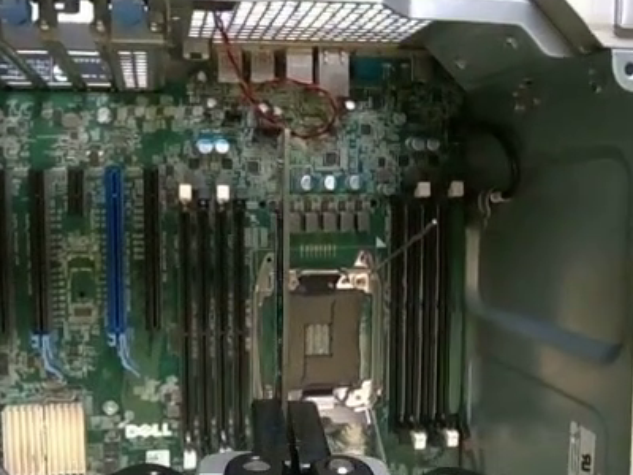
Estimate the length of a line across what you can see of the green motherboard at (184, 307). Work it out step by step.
Actual span: about 21.8 cm
Edges: (174, 89), (192, 468)
Span in pixels = sqrt((192 - 174)^2 + (468 - 89)^2) = 379 px
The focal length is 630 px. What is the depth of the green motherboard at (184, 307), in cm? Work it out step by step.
Depth = focal length * actual span / span in pixels = 630 * 21.8 / 379 = 36.2 cm
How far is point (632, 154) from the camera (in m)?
0.235
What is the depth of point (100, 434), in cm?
35.6
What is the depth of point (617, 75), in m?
0.224
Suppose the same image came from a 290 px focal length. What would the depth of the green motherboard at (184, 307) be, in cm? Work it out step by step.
Depth = focal length * actual span / span in pixels = 290 * 21.8 / 379 = 16.7 cm
